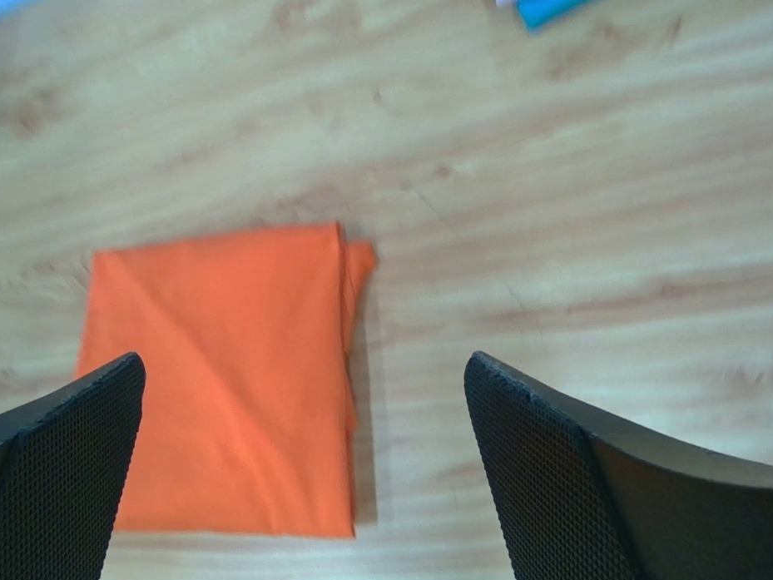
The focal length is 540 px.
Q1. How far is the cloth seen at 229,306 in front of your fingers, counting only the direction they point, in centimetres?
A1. 16.4

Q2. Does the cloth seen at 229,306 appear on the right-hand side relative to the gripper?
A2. Nope

